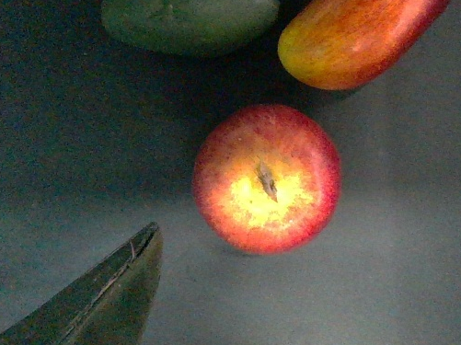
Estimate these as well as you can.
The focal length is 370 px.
(1) If you index the photo as a matrix with rows counted from the top, does the apple sit in an earlier row than the dark green oval fruit seen at x=190, y=3?
Solution: no
(2) If a wiper moved rightward across the whole photo, which would it pass later, the apple or the oval red-orange fruit seen at x=370, y=8?
Solution: the oval red-orange fruit
(3) If a laser pointer held at the dark green oval fruit seen at x=190, y=3 put its dot on the apple, in which direction across the image was it shining, left or right?
Solution: right
(4) In the horizontal range covered by the oval red-orange fruit seen at x=370, y=8 and the dark green oval fruit seen at x=190, y=3, is the oval red-orange fruit seen at x=370, y=8 at the left or right end?
Solution: right
(5) Ranking the objects by how close they appear to the image's bottom edge, closest first, does the dark green oval fruit seen at x=190, y=3 rank above the apple?
Solution: no
